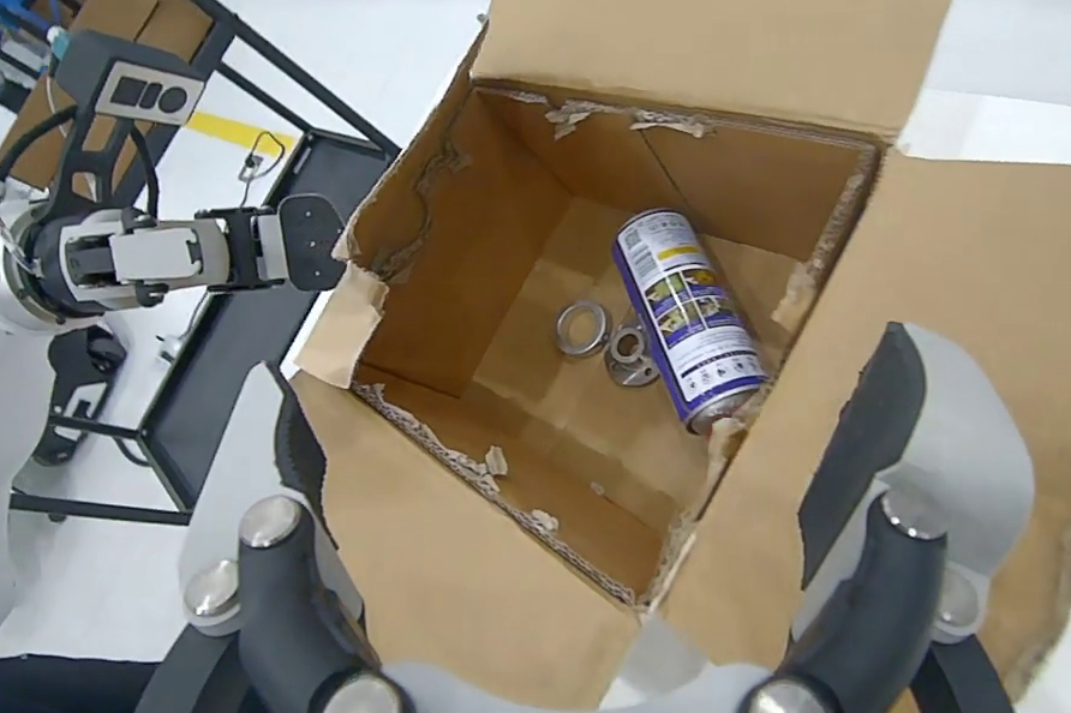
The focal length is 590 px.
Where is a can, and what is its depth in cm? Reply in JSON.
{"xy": [704, 353], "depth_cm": 37.1}
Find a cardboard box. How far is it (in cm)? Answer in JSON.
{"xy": [725, 58], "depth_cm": 30.9}
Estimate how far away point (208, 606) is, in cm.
7.3
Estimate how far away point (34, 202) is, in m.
0.310
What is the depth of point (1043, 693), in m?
0.296
